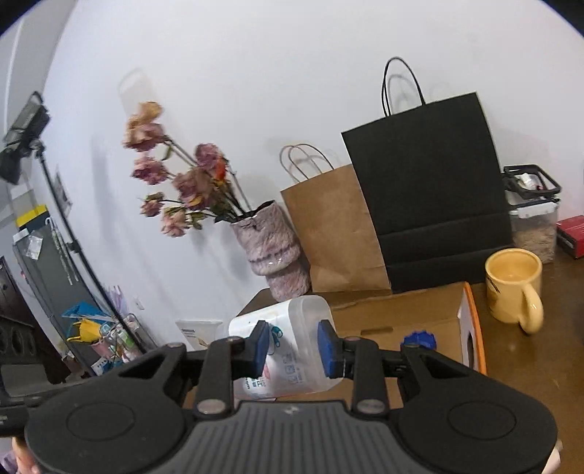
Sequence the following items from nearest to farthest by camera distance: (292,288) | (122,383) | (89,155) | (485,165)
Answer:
1. (122,383)
2. (485,165)
3. (292,288)
4. (89,155)

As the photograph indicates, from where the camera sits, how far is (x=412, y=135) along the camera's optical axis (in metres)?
0.370

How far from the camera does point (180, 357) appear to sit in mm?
82

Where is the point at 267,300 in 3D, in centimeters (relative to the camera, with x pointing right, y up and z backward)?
(-7.2, -10.6, -75.2)

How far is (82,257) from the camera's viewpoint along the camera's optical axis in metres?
0.738

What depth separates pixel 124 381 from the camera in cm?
5.8

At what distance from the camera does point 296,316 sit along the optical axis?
0.479 ft

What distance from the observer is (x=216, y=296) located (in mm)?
1044

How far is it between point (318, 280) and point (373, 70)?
19.60 inches

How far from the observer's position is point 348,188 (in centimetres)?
51.8

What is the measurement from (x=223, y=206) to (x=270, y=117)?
0.241 m

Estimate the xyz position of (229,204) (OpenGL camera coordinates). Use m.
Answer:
(-0.153, 0.141, -0.628)

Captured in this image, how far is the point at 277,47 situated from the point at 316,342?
2.025 ft

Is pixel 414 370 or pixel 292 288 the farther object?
pixel 292 288

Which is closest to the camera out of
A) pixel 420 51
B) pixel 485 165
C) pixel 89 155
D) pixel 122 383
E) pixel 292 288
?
pixel 122 383

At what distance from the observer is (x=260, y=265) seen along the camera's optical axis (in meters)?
0.649

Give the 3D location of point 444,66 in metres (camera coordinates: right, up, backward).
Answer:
(0.284, 0.369, -0.349)

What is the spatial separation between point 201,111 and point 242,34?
0.250 m

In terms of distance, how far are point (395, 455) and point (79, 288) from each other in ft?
9.899

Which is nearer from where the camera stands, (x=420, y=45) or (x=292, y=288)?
(x=420, y=45)

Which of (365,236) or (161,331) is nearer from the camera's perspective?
(365,236)

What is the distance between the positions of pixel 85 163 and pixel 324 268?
1.390m

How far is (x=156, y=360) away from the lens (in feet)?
0.262
